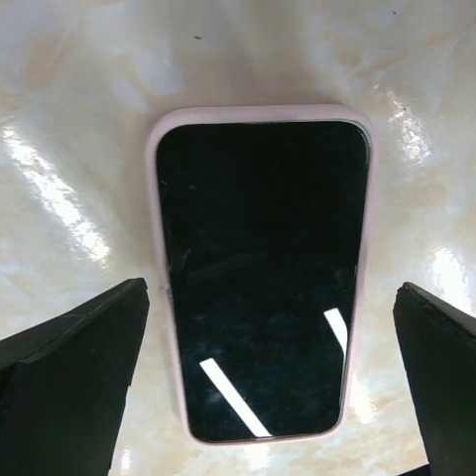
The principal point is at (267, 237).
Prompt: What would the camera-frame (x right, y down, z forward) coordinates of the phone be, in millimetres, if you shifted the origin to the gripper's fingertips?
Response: [-3, -41, -9]

